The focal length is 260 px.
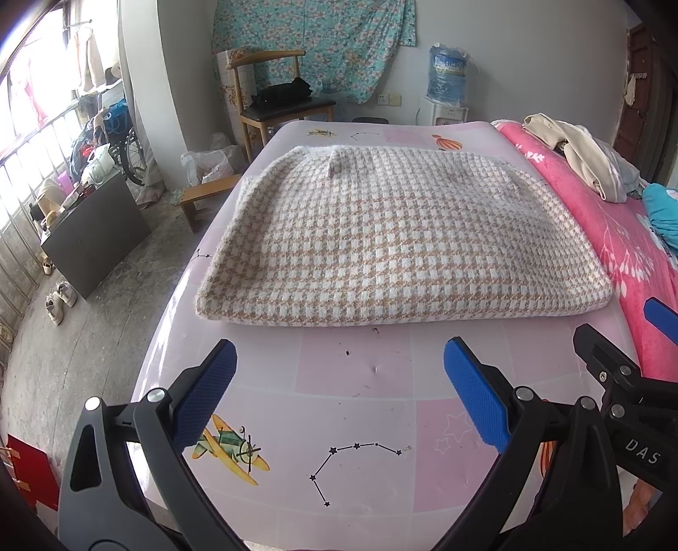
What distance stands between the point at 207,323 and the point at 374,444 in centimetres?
19.3

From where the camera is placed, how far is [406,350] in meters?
0.21

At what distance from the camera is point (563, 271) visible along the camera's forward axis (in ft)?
0.74

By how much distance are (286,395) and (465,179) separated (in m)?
0.32

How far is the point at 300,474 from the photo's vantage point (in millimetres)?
148

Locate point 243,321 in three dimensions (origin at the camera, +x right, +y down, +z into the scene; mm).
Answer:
(-88, 47, 221)

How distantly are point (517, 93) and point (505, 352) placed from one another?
7.121ft

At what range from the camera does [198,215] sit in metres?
1.08

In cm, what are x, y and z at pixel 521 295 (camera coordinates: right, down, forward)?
(16.8, 2.4, 20.1)

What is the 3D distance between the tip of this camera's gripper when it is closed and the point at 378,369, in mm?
94

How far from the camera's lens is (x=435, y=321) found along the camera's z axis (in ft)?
0.76

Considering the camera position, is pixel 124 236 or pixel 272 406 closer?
pixel 272 406

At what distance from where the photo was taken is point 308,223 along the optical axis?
0.861 feet

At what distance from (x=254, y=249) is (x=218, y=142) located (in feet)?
5.09

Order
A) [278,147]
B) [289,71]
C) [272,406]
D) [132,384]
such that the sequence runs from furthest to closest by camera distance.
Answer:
[289,71], [132,384], [278,147], [272,406]

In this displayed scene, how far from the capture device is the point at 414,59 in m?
1.28

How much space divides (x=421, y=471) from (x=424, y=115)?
1.88 m

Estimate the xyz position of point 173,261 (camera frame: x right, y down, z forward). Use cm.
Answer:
(-73.4, -4.0, 97.4)

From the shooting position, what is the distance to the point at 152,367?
20.3 centimetres

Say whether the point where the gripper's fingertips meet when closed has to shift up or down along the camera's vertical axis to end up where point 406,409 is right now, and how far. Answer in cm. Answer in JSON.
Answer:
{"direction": "down", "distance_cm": 7.5}

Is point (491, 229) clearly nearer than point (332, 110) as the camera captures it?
Yes

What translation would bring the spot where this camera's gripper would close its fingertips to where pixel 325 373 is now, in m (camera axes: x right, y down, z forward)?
(-0.013, 0.051, 0.074)

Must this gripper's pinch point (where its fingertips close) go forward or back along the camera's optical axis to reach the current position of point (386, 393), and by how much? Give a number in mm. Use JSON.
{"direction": "forward", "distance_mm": 60}

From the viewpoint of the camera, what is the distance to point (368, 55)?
1.27 meters

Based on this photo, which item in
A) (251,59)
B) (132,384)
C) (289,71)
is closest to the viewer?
(132,384)

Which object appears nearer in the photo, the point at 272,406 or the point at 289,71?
the point at 272,406

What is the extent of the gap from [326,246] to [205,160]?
1.38 m
